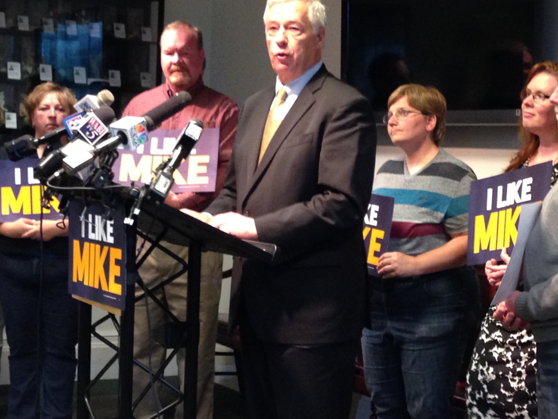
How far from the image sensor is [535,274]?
84.9 inches

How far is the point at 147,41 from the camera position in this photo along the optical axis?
5.89 m

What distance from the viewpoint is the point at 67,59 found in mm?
5684

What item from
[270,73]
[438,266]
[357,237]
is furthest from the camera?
[270,73]

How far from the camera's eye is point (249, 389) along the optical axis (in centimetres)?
234

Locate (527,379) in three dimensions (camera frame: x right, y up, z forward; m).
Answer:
(0.75, -0.51, 2.53)

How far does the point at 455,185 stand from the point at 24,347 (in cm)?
234

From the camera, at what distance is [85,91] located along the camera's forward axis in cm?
577

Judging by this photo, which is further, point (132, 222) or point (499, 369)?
point (499, 369)

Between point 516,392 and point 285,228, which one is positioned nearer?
point 285,228

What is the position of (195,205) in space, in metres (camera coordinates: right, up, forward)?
(-0.36, 0.02, 3.60)

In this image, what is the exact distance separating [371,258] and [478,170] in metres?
1.11

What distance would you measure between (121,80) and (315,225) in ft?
13.2

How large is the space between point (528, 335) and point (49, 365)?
8.25 ft

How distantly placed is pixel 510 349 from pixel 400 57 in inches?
78.3

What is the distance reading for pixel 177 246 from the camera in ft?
12.5

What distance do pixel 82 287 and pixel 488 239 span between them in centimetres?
116

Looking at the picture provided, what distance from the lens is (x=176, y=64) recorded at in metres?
3.68

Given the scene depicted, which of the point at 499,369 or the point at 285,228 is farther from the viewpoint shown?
the point at 499,369

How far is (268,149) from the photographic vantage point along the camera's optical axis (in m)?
2.26

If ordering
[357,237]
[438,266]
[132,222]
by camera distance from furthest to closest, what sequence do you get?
[438,266]
[357,237]
[132,222]

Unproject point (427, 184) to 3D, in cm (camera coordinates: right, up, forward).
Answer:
(54, 9, 307)

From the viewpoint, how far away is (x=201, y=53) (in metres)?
3.82
